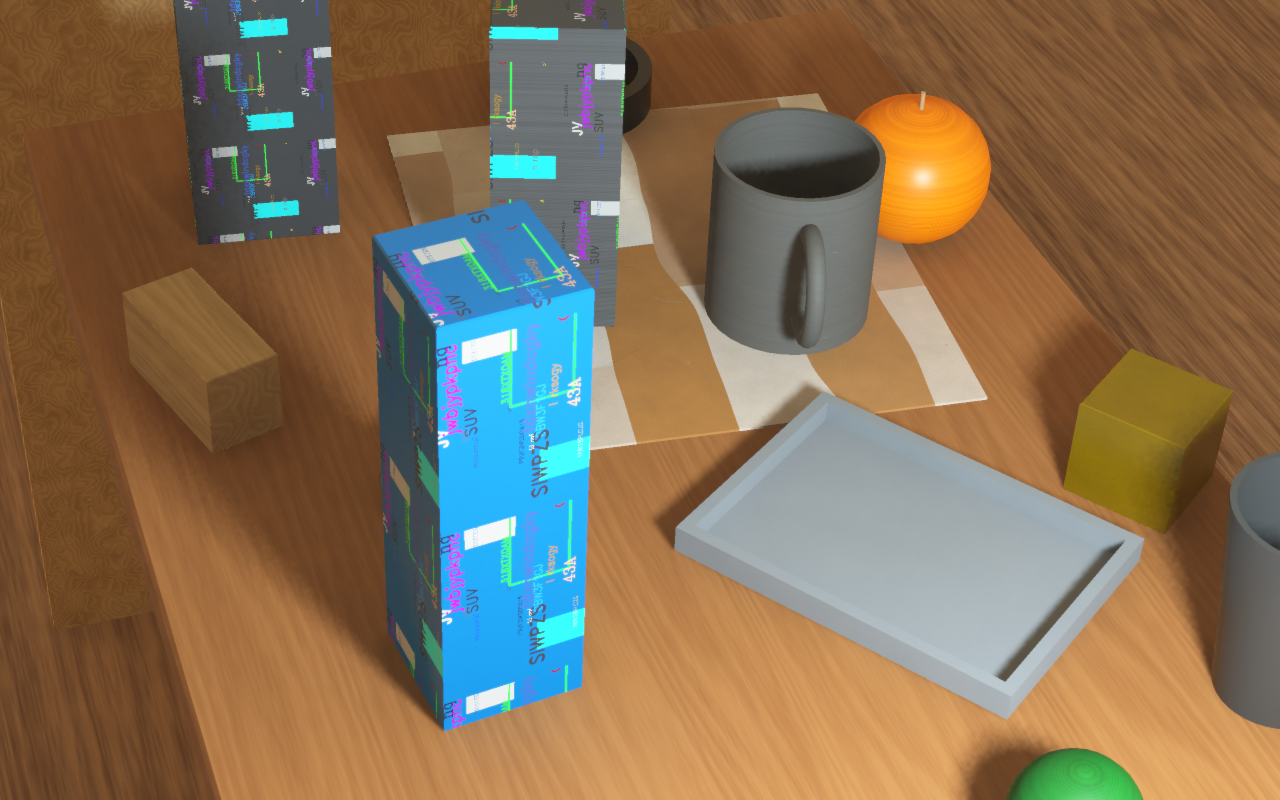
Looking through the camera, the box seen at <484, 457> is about 0.9 m away.
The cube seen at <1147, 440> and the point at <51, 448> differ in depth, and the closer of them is the cube seen at <1147, 440>.
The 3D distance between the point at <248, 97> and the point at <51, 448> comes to 0.7 m.
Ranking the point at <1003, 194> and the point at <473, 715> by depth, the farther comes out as the point at <1003, 194>.
